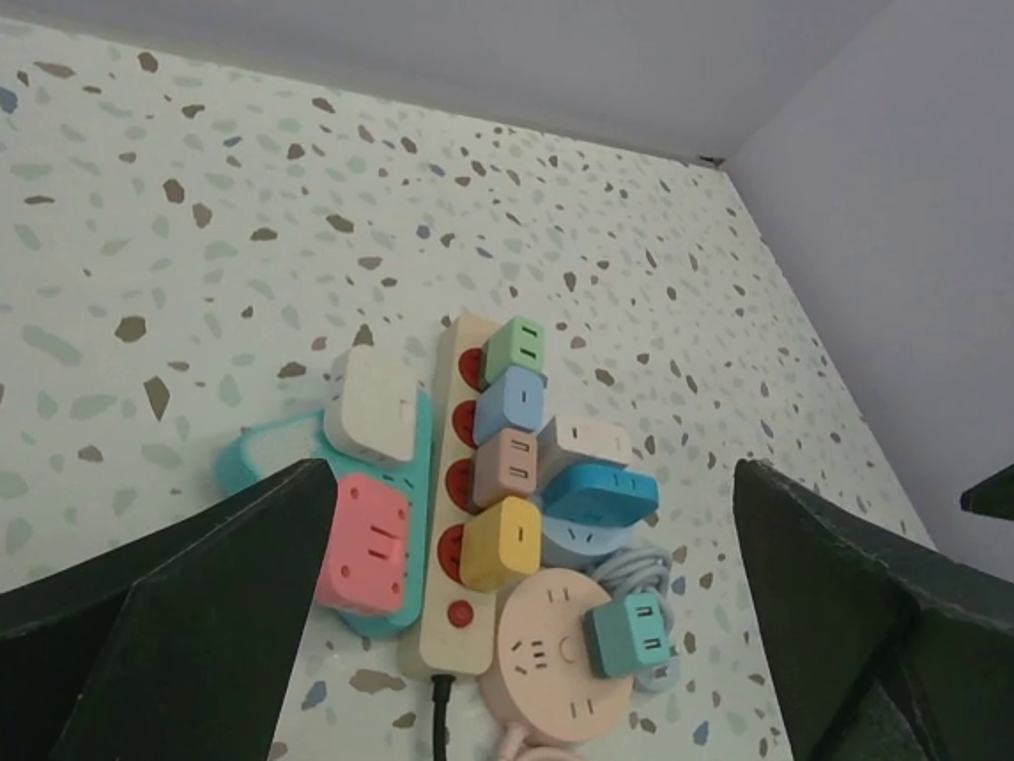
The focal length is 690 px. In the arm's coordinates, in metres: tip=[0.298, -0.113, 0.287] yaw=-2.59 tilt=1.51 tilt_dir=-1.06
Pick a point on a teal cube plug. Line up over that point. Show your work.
Teal cube plug: pixel (625, 634)
Spot straight below the gripper: (237, 703)
Gap right in the image ≈ 0.186 m
Gap up in the image ≈ 0.044 m
Image right, in the arm's axes = (cos(yaw), sin(yaw)) = (cos(-2.59), sin(-2.59)) = (-0.852, -0.524)
Image up, in the arm's axes = (-sin(yaw), cos(yaw)) = (0.524, -0.852)
Move = gap right × image right + gap up × image up = 0.186 × (-0.852, -0.524) + 0.044 × (0.524, -0.852) = (-0.135, -0.135) m
Target = tip + move = (0.298, -0.113) + (-0.135, -0.135) = (0.163, -0.248) m
Length of the move = √((-0.135)² + (-0.135)²) = 0.191 m
Lined up before moving (within 0.02 m)? 0.191 ≥ 0.02, so no
